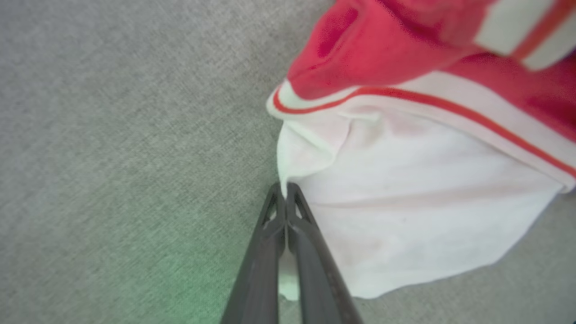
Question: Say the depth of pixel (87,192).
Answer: 9.9 centimetres

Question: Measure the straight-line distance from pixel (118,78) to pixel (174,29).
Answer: 3.4 centimetres

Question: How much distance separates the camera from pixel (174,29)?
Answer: 9.8 centimetres

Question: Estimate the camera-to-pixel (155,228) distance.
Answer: 9.9 centimetres

